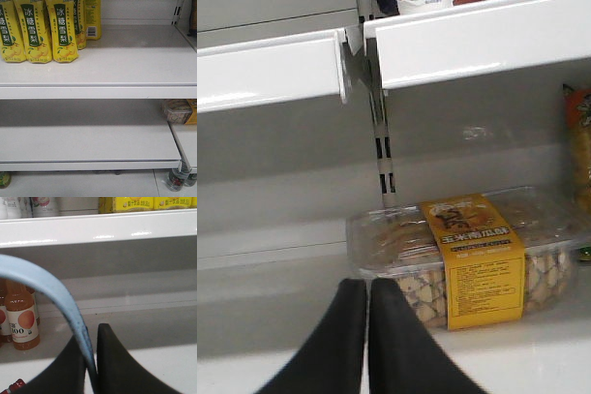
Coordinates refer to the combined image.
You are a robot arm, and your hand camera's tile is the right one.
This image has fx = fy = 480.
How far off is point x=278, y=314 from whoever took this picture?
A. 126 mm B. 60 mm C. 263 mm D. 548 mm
D
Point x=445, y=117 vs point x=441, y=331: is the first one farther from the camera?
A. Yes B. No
A
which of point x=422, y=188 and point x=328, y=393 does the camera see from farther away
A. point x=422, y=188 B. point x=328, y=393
A
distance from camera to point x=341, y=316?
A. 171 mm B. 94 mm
B
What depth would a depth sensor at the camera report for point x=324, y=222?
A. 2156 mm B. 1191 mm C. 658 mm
C
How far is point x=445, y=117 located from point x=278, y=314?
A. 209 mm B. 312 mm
B
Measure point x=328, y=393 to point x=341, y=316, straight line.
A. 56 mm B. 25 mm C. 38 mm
B
